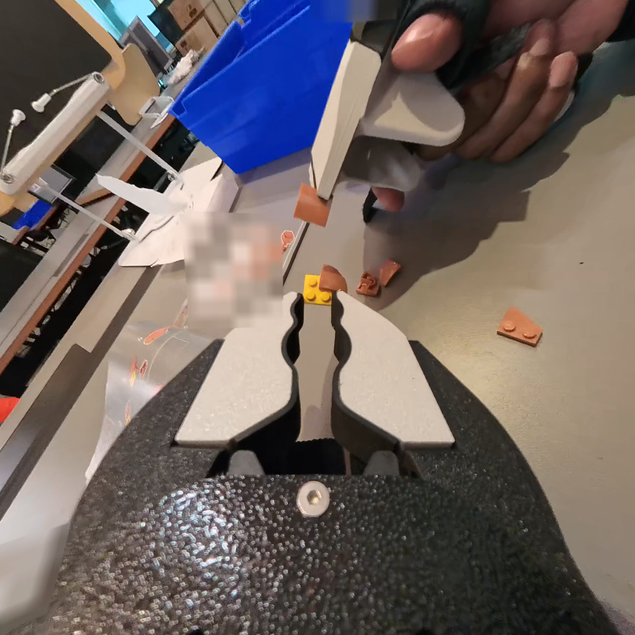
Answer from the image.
1. Straight-line distance, the grey tabletop seen at column 515, row 395 to point column 624, row 457 in millimetres? No need to be exact.
About 36 mm
2. Farther one, point column 624, row 457 or point column 462, row 355?
Point column 462, row 355
3. whats closer to the camera the grey tabletop seen at column 515, row 395 or point column 320, row 310
The grey tabletop seen at column 515, row 395
4. depth of the small yellow studded plate seen at column 317, row 291
(Unit: millimetres) No need to be exact.
About 144 mm
5. how much behind point column 560, row 449 is point column 121, row 113
(Unit: millimetres) No need to be exact.
About 1343 mm
6. How far does point column 229, row 449 lie from the point of view of this shot in millimetres? No need to be exact.
About 62 mm
